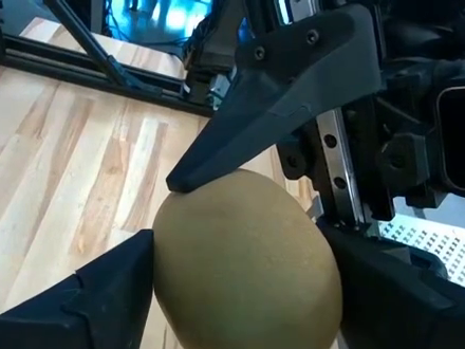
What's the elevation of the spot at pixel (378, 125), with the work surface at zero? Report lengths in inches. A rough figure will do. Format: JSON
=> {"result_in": 13}
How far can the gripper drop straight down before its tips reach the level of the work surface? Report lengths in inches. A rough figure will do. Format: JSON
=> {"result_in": 13}
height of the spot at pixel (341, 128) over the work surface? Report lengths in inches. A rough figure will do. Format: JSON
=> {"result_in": 13}
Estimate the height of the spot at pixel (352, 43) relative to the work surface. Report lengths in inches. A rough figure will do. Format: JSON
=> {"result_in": 14}
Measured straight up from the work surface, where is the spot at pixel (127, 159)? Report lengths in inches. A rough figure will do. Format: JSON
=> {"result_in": 0}
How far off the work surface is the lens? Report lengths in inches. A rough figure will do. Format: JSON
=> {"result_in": 16}
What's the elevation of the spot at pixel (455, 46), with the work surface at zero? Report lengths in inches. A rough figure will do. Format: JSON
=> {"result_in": 14}
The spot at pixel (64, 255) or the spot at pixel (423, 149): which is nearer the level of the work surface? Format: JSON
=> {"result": "spot at pixel (64, 255)"}
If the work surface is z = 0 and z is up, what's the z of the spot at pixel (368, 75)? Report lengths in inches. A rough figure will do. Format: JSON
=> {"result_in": 14}
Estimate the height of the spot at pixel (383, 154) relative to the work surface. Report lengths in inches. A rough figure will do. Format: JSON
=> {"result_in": 13}
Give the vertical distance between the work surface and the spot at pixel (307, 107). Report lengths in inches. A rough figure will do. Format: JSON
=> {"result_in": 14}
